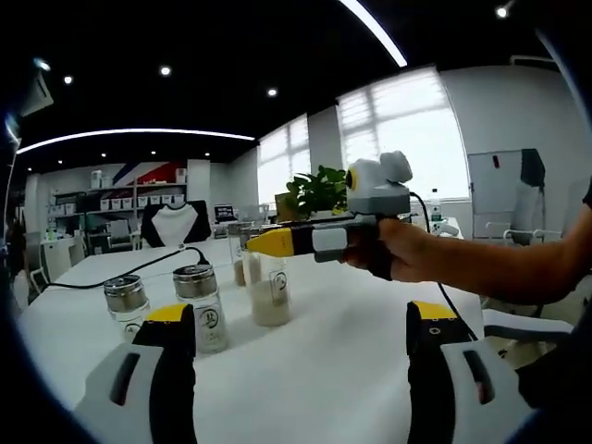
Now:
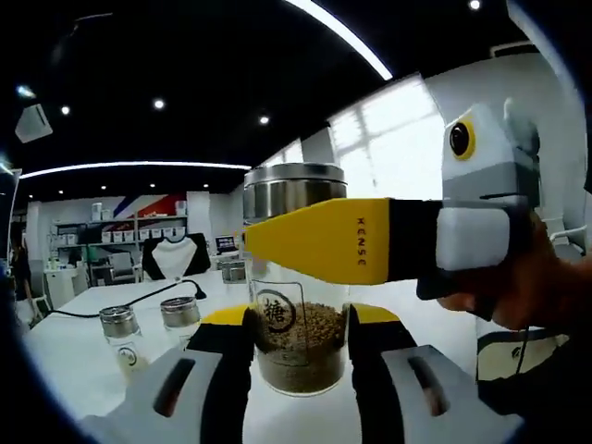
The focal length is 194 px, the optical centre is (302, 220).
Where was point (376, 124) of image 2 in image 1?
[386, 108]
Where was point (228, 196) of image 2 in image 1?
[229, 165]
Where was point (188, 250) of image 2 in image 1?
[188, 217]
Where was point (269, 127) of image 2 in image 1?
[276, 99]
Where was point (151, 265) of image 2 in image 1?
[150, 233]
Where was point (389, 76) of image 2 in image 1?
[404, 63]
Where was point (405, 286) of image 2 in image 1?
hidden
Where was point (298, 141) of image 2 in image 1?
[304, 116]
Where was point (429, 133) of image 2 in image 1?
[438, 123]
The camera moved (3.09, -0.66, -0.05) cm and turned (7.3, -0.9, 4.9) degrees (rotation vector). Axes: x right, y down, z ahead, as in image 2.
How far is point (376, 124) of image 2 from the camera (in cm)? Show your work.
Match in image 1: (386, 108)
Lens distortion: too large to triangulate
Estimated depth ≈ 232.3 cm
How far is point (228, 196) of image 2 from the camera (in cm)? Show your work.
Match in image 1: (229, 165)
Lens distortion: small
With the camera's turn undone = (229, 165) rotated by (-7.3, 0.9, -4.9) degrees = (231, 197)
Parallax in x = 231 − 228 = 3 px, too small to triangulate
Estimated depth ≈ 552.6 cm
